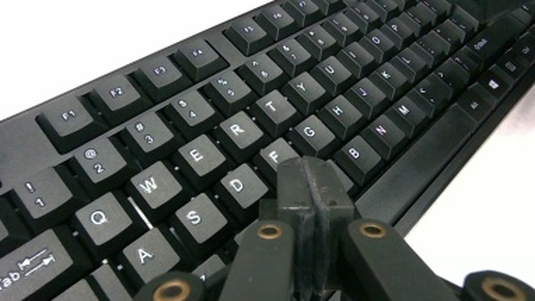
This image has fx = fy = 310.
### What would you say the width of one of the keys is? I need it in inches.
0.6 in

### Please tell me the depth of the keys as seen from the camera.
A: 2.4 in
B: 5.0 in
B: 5.0 in

